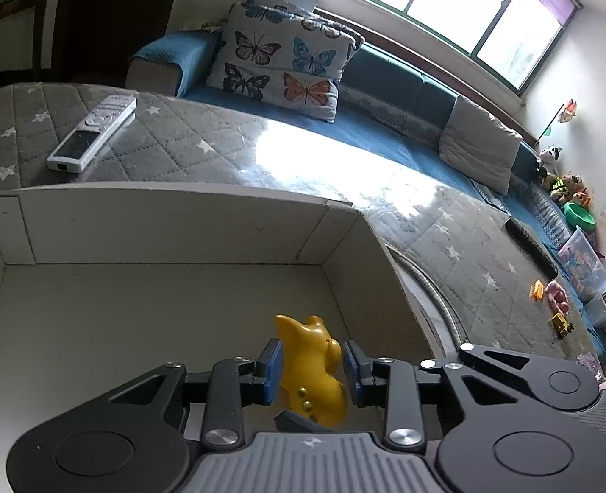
deeper of the yellow toy duck at <312, 371> and the surface at <396, 398>: The yellow toy duck at <312, 371>.
Distance (the surface at <150, 27>, the white remote control at <94, 131>): 1855 millimeters.
depth to the white remote control at <94, 131>: 275 millimeters.
distance between the yellow toy duck at <312, 371> and the white cardboard box at <176, 231>: 126 millimeters.
the white cardboard box at <176, 231> depth: 201 millimeters.
the surface at <426, 102> / the surface at <331, 85> distance: 661 millimeters.
estimated depth of the surface at <331, 85>: 1356 millimeters.
